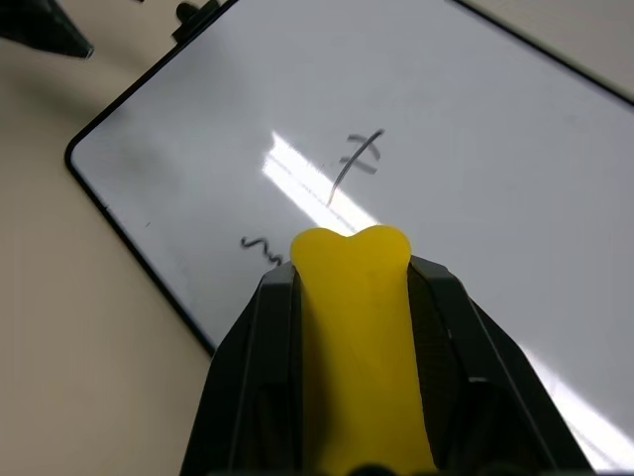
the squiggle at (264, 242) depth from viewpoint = 16 centimetres
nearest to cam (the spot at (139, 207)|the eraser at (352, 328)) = the eraser at (352, 328)
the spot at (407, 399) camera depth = 8 centimetres
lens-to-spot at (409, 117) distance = 17 centimetres
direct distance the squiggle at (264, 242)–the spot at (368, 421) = 10 centimetres
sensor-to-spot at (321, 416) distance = 8 centimetres
